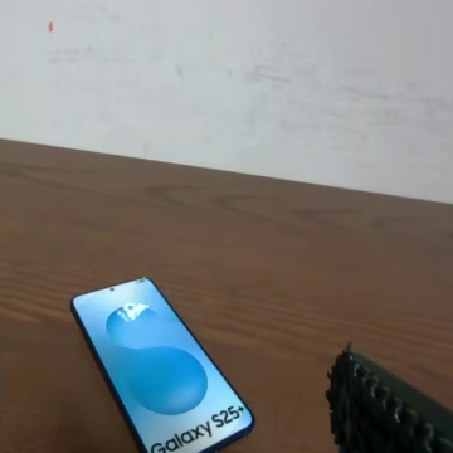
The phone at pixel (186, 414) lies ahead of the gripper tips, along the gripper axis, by 4 in.
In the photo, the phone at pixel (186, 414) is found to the right of the gripper.
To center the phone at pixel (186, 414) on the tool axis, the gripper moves 1 in to the right and 6 in down.
